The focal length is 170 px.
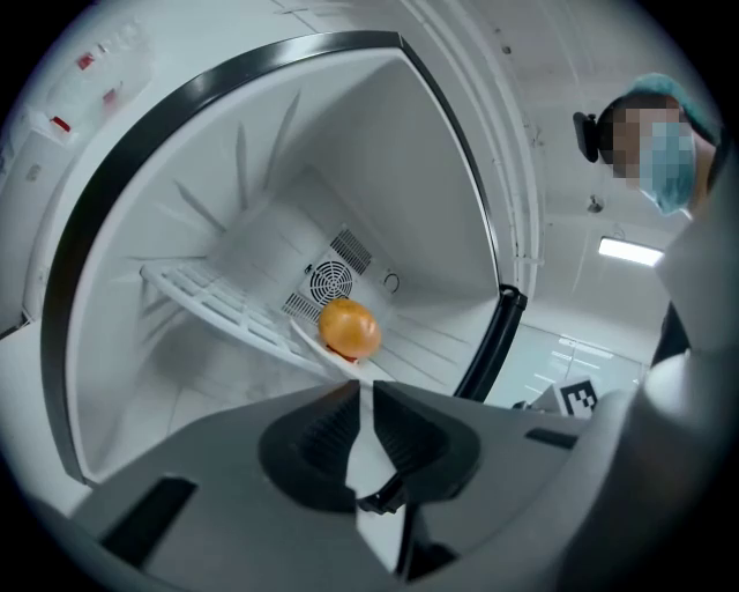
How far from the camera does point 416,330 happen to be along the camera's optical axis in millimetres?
350

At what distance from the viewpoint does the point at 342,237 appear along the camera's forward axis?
0.30 meters

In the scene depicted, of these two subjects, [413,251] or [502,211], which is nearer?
[413,251]

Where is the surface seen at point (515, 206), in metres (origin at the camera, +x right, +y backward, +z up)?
(1.404, -1.275, 0.872)

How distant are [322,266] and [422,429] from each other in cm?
27.0

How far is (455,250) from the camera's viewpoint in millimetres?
250

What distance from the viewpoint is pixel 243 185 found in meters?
0.12

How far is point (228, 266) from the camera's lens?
8.04 inches

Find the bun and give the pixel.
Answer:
(349, 330)

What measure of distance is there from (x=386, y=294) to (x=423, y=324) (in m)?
0.11

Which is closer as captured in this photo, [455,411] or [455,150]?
[455,411]

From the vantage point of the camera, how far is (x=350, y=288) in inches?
13.03

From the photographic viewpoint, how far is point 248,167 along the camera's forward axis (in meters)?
0.10

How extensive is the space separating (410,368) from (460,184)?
0.30m

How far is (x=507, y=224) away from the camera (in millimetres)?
1500

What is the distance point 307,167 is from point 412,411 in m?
0.33

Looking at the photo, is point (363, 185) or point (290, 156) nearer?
point (290, 156)

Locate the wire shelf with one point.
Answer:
(218, 306)

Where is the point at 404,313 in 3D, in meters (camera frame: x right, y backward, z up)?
(0.080, -0.390, -0.039)
